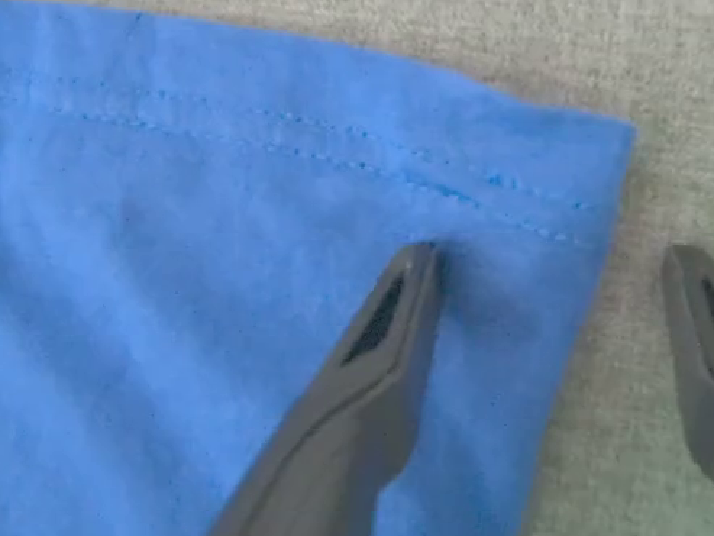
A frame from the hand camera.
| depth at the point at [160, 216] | 12 cm. |
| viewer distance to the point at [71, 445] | 12 cm. |
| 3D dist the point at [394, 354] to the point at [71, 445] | 6 cm. |
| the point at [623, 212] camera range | 9 cm. |
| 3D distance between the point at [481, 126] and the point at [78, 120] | 7 cm. |
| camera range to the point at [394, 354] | 8 cm. |
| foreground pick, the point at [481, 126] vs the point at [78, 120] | The point at [481, 126]. |
